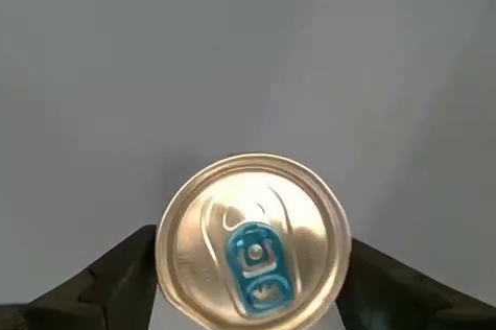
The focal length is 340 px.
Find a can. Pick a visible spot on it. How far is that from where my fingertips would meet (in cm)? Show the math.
Where the fingertips would meet: pixel (248, 247), depth ~ 10.9 cm
Can: pixel (252, 245), depth ~ 9.0 cm
Ahead = object depth - fingertip depth = 9.0 - 10.9 = -1.9 cm
Right of the fingertips ~ -0.1 cm
Down from the fingertips ~ -0.3 cm
Distance = sqrt(ahead**2 + right**2 + down**2) = sqrt((-1.9)**2 + (-0.1)**2 + (-0.3)**2) = 1.9 cm
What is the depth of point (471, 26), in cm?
30.9
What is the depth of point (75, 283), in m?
0.068
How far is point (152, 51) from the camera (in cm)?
23.9
